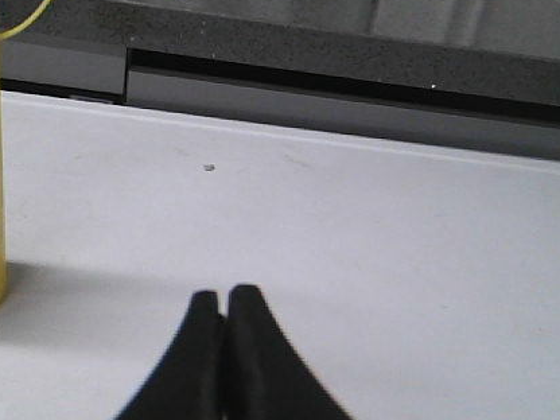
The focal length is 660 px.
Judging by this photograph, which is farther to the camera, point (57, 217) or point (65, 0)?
point (65, 0)

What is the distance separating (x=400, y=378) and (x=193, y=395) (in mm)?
296

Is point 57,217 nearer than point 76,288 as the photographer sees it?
No

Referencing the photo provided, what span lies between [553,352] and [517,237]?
0.382ft

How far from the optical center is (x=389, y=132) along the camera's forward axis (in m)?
0.61

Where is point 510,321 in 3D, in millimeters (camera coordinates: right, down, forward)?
(136, 65, 417)

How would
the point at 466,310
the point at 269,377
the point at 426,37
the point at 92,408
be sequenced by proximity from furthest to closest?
the point at 426,37, the point at 466,310, the point at 92,408, the point at 269,377

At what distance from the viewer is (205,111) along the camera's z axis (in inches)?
23.31

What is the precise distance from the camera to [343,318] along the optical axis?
0.39 meters

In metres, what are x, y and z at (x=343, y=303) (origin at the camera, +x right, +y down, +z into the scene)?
(0.037, 0.055, 0.404)

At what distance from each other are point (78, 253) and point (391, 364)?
7.53 inches

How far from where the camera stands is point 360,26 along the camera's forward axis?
0.56 m

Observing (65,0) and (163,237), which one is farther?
(65,0)

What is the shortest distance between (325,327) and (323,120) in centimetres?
26.3

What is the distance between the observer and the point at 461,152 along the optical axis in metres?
0.60

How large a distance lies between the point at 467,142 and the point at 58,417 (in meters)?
0.44

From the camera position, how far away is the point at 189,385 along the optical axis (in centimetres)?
8.3

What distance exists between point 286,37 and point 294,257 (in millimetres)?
203

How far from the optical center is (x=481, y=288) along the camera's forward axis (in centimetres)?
44.0

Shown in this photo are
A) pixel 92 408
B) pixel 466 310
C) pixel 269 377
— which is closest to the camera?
pixel 269 377

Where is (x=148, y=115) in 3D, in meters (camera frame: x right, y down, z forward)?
(-0.115, -0.083, 0.571)

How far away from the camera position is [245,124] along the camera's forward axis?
58.2 cm

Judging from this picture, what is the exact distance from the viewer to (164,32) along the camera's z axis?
0.54 m
